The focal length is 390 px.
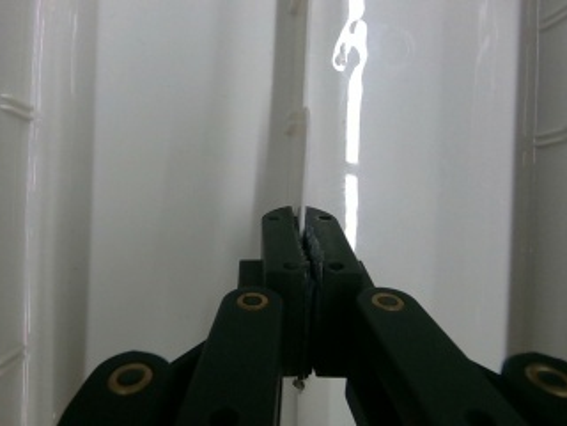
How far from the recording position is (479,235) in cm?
20.2

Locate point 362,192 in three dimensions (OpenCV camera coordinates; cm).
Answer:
(3.9, -1.0, 19.4)

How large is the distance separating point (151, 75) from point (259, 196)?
3.16 inches

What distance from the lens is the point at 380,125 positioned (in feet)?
0.643

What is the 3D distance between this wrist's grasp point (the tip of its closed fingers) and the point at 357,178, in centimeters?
9.0

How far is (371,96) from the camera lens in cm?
19.6

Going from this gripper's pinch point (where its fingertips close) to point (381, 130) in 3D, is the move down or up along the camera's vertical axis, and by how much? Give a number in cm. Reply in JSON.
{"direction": "up", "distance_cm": 4.9}

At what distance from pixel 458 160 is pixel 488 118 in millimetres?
28

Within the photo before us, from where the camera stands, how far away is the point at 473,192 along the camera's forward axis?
0.662ft

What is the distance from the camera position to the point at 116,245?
0.184m

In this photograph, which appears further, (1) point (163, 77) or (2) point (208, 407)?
(1) point (163, 77)

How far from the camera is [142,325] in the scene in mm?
185

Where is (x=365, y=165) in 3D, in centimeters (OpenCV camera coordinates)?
(4.1, -2.3, 19.4)

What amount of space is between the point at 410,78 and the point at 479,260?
0.099m

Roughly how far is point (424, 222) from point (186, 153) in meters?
0.124

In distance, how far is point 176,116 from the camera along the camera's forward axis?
7.41 inches

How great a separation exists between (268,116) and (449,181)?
98 millimetres

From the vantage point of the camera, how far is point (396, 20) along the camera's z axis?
0.651 feet

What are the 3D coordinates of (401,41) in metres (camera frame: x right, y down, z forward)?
(0.060, -0.087, 0.198)

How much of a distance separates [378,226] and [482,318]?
0.073 meters

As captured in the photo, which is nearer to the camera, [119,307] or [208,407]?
[208,407]

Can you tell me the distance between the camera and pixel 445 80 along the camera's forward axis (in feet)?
0.660

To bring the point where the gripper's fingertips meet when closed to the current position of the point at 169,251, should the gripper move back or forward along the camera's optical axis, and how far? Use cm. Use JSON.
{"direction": "forward", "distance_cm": 7.3}

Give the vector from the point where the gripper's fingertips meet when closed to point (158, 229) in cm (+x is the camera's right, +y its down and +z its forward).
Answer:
(-6.5, 0.1, 7.3)

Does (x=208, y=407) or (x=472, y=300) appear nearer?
(x=208, y=407)
